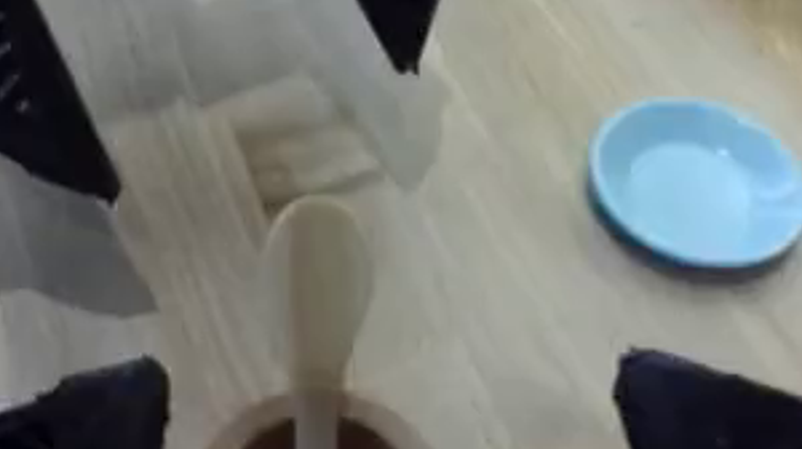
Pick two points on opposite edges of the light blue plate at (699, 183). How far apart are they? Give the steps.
True span ≈ 7.8 cm
Edge pixels: (597, 134), (798, 234)
Span in pixels = √((798 - 597)² + (234 - 134)²) = 225 px
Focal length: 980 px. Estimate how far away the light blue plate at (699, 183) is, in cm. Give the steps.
Depth = focal length · true span / span in pixels = 980 · 7.8 / 225 = 34.0 cm
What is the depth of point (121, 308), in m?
0.31
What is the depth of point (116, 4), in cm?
39.3
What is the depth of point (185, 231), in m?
0.33
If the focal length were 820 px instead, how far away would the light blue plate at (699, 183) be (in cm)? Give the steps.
Depth = focal length · true span / span in pixels = 820 · 7.8 / 225 = 28.4 cm
